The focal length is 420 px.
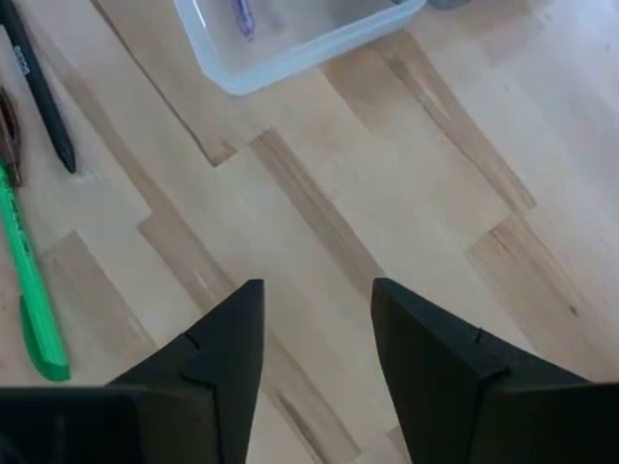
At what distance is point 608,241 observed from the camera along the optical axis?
0.261m

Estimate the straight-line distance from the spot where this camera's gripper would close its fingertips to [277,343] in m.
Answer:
0.143

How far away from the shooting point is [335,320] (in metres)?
0.246

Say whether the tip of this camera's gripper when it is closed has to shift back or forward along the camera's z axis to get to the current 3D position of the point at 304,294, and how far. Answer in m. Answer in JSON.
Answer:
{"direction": "forward", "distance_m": 0.136}

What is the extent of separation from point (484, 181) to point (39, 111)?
0.878ft

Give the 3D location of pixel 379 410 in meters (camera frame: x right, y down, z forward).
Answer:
(0.040, 0.103, 0.244)

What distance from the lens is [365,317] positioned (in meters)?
0.247

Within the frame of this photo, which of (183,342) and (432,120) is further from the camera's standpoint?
(432,120)

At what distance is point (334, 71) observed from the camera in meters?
0.256

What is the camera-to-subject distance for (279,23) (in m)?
0.255

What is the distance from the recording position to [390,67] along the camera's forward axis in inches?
10.17

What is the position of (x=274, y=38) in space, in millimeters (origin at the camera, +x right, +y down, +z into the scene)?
(-22, -119, 254)

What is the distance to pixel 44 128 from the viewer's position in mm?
241

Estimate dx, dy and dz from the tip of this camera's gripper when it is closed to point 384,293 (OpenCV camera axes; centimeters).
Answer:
(1.2, -0.4, -1.0)

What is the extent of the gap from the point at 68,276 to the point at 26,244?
30 millimetres

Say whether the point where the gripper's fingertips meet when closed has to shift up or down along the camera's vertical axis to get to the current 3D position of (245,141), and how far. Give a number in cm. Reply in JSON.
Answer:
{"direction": "up", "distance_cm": 7.2}

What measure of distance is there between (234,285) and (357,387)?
3.65 inches

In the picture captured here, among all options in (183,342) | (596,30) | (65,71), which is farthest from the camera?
(596,30)

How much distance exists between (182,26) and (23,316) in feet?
0.639

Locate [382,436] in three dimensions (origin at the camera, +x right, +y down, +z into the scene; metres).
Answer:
(0.042, 0.118, 0.243)

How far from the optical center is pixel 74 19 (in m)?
0.247

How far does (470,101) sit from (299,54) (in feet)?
0.354

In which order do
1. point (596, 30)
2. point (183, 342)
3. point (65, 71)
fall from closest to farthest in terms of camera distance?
point (183, 342)
point (65, 71)
point (596, 30)

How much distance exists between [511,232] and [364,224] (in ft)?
0.292

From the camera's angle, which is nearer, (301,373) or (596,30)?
(301,373)

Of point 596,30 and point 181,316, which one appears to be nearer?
point 181,316

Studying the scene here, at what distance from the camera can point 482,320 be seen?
252 millimetres
